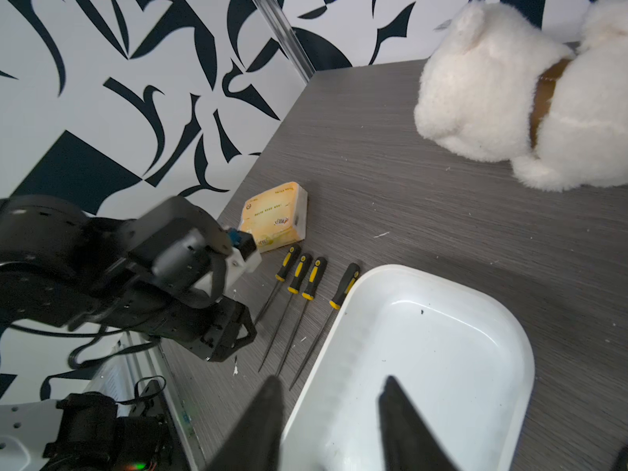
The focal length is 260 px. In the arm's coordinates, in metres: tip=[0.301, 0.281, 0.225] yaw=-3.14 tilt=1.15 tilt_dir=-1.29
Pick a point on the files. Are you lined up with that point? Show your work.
Files: at (313, 279)
Going straight down, the gripper lands at: (455, 416)
Offset right in the image ≈ -0.161 m
Offset up in the image ≈ 0.163 m
Image right, in the arm's axes = (cos(yaw), sin(yaw)) = (cos(-3.14), sin(-3.14)) = (-1.000, -0.002)
Image up, in the arm's axes = (-sin(yaw), cos(yaw)) = (0.002, -1.000)
Move = offset right × image right + offset up × image up = -0.161 × (-1.000, -0.002) + 0.163 × (0.002, -1.000) = (0.161, -0.163) m
Goal = tip + move = (0.301, 0.281) + (0.161, -0.163) = (0.462, 0.118) m
Distance to move = √(0.161² + (-0.163)²) = 0.229 m
Lined up (within 0.02 m)? 0.229 ≥ 0.02, so no
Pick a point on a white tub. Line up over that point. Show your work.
White tub: at (420, 345)
Going straight down, the gripper lands at: (455, 416)
Offset right in the image ≈ -0.021 m
Offset up in the image ≈ 0.061 m
Image right, in the arm's axes = (cos(yaw), sin(yaw)) = (cos(-3.14), sin(-3.14)) = (-1.000, -0.002)
Image up, in the arm's axes = (-sin(yaw), cos(yaw)) = (0.002, -1.000)
Move = offset right × image right + offset up × image up = -0.021 × (-1.000, -0.002) + 0.061 × (0.002, -1.000) = (0.021, -0.061) m
Goal = tip + move = (0.301, 0.281) + (0.021, -0.061) = (0.322, 0.220) m
Distance to move = √(0.021² + (-0.061)²) = 0.065 m
Lined up before the move (within 0.02 m)? 0.065 ≥ 0.02, so no
